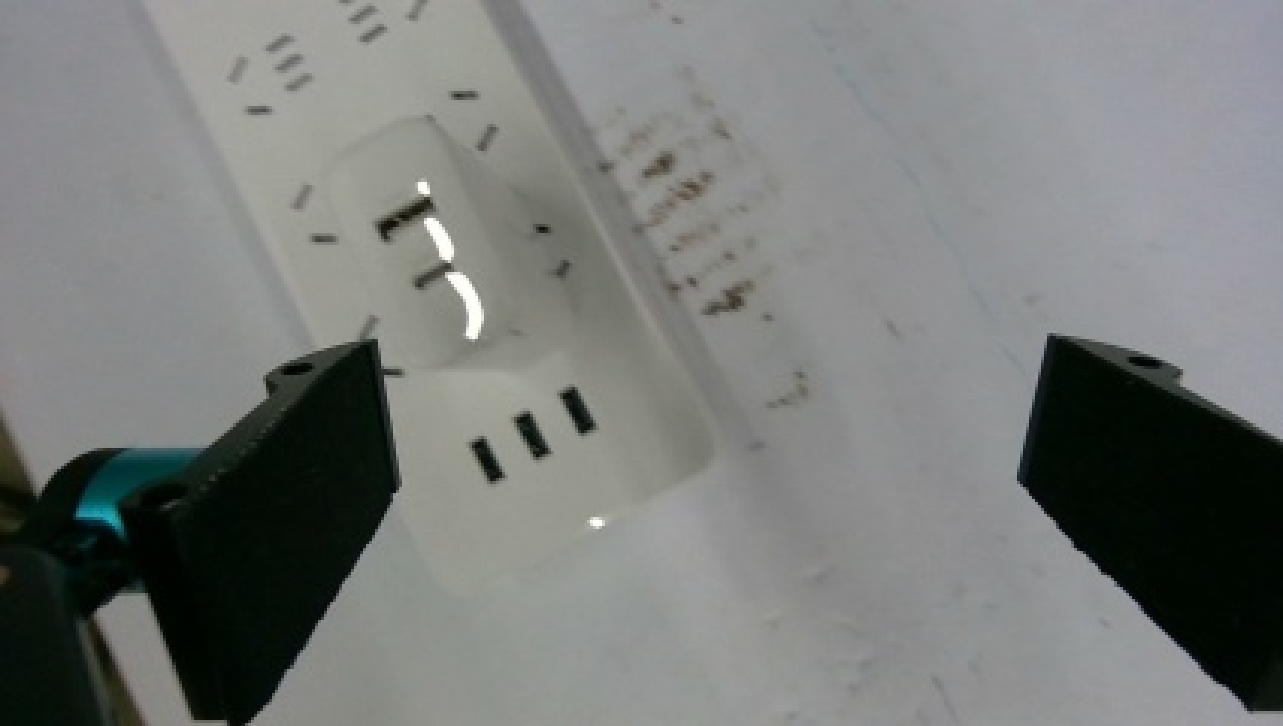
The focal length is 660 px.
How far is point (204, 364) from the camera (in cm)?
21.7
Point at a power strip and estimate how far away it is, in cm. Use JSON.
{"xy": [446, 255], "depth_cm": 13.4}
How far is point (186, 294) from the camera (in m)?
0.218
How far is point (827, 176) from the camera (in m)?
0.191
